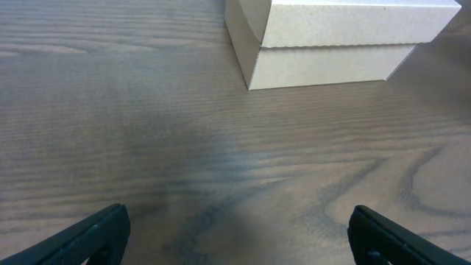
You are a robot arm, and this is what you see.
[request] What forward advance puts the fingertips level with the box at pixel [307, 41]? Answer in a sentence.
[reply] The approach-axis offset between the TCP and the box at pixel [307, 41] is 15.9 centimetres.
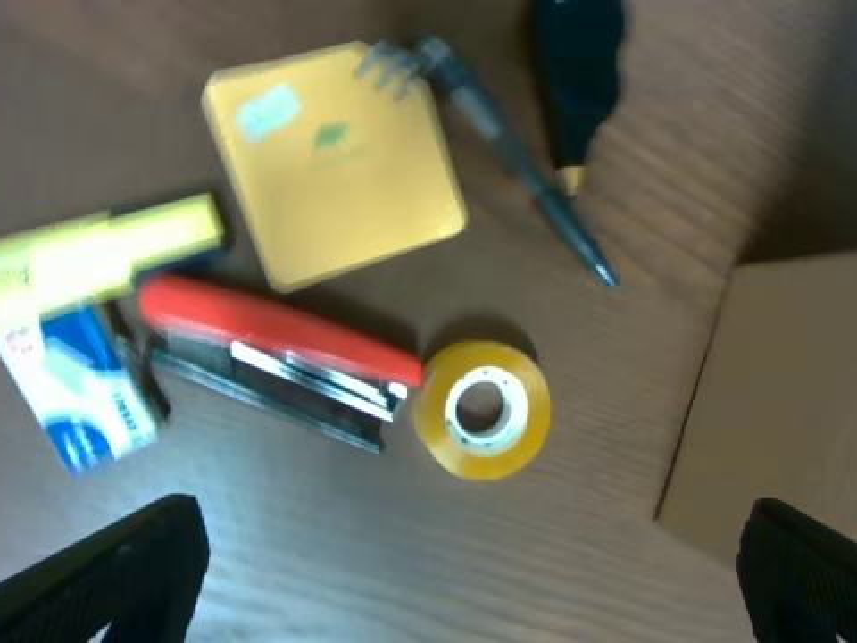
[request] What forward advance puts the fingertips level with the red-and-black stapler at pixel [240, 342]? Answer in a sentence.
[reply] The approach-axis offset between the TCP and the red-and-black stapler at pixel [240, 342] is 11.1 centimetres.
